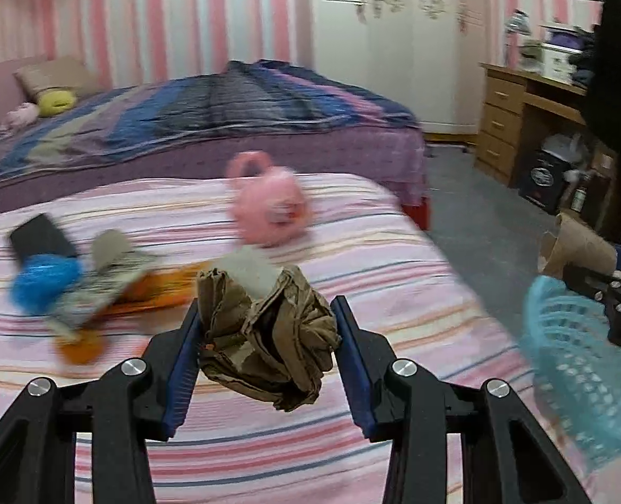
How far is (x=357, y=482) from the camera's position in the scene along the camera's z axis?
15.8 centimetres

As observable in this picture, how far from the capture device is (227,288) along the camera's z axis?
0.101m

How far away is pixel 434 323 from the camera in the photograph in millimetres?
261

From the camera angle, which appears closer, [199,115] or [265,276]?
[265,276]

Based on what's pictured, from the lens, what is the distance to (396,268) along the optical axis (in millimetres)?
313

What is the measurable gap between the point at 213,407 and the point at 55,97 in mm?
2049

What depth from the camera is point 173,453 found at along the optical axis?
165mm

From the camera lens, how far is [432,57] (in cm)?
206.8

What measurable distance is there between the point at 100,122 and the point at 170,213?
2.730 feet

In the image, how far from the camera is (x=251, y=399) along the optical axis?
20.5 centimetres

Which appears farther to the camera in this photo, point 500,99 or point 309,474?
point 500,99

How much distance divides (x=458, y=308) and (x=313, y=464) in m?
0.182

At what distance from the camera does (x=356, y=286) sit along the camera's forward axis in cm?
29.3

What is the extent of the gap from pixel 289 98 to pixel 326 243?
0.791 meters

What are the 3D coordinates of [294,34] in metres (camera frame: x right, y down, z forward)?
(-0.083, -1.805, 2.305)

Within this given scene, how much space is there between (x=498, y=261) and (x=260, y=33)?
241.0 centimetres

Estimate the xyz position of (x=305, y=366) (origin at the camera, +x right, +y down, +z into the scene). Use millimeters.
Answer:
(-1, 35, 96)

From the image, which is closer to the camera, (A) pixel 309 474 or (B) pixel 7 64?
(A) pixel 309 474

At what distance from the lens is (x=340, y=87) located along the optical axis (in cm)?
121.2

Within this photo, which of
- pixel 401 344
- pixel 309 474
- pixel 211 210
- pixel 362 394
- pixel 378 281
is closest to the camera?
pixel 362 394

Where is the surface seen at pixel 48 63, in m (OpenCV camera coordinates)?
(-2.027, -1.475, 1.631)

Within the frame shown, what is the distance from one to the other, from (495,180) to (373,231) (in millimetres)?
1922

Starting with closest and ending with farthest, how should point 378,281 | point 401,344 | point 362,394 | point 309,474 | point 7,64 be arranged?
point 362,394 → point 309,474 → point 401,344 → point 378,281 → point 7,64
